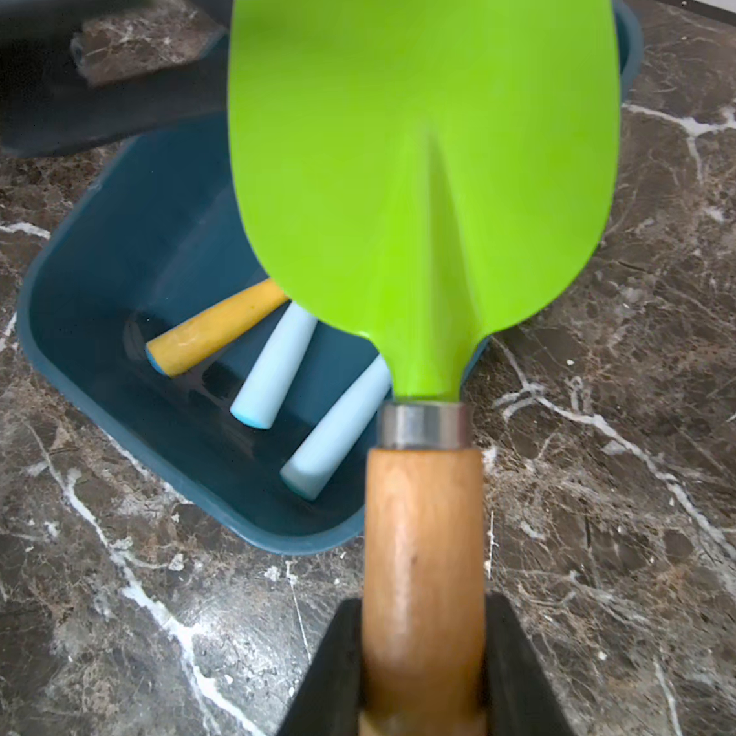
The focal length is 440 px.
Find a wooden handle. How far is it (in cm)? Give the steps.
Location: (423, 613)
Edge pixels: (362, 606), (484, 606)
Apparent span = 484 - 362 = 122 px
Physical span: about 2.0 cm
Distance = focal length * physical span / apparent span = 440 * 2.0 / 122 = 7.2 cm
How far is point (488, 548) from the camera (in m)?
0.257
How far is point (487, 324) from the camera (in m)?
0.087
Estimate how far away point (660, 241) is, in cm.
29.4
